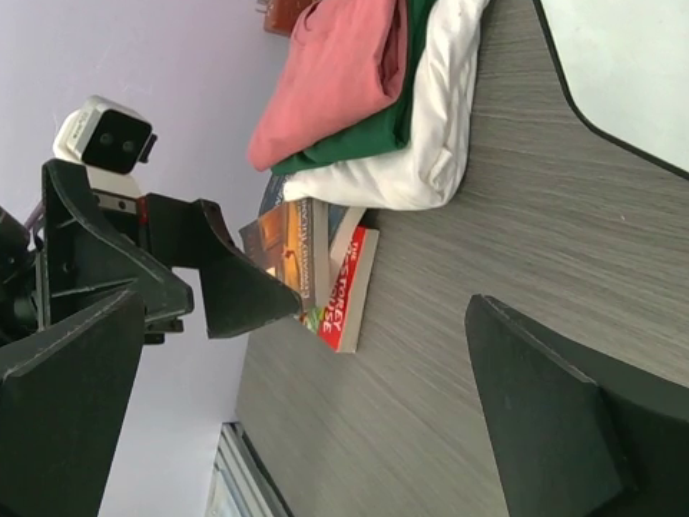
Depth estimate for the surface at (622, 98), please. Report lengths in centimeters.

28.9 cm

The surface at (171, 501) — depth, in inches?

35.4 in

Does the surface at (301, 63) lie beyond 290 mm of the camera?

yes

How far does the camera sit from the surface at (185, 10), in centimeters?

68.2 cm

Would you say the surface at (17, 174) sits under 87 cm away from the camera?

yes

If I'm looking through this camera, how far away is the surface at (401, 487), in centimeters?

50.0 cm

